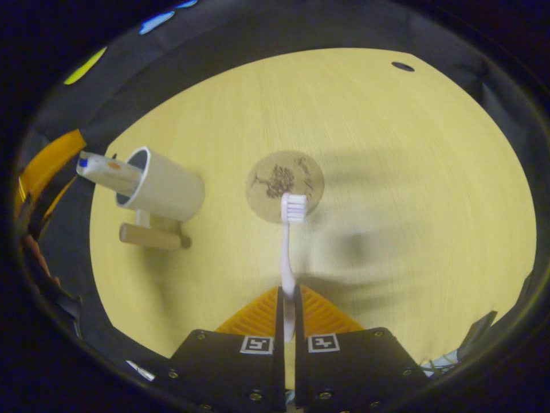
What is the distance between the camera and the surface at (x=251, y=92)? Round it. Spell it out. -> twenty-six centimetres
From where this photo was taken, how far away is the surface at (x=326, y=331)? Round it. Spell it out. -> seven centimetres
depth of the surface at (x=243, y=143) relative to the surface at (x=311, y=208), how much more
Round it. Spell it out. -> five centimetres
How far do you reckon the surface at (x=169, y=336) is from the surface at (x=326, y=331)? Round it. Spell it out. -> twenty-four centimetres
What's the range from the camera to the surface at (x=142, y=297)? Round it. Spell it out. -> twenty centimetres
Checking: how far is the surface at (x=169, y=336) from my camera right now? Round it. Spell it out. -> seventeen centimetres
Find the depth of the surface at (x=160, y=329). Round it. Spell it out. -> eighteen centimetres
Measure the surface at (x=311, y=208) to the surface at (x=243, y=143), straight line. Round it. Spell it out. -> twelve centimetres
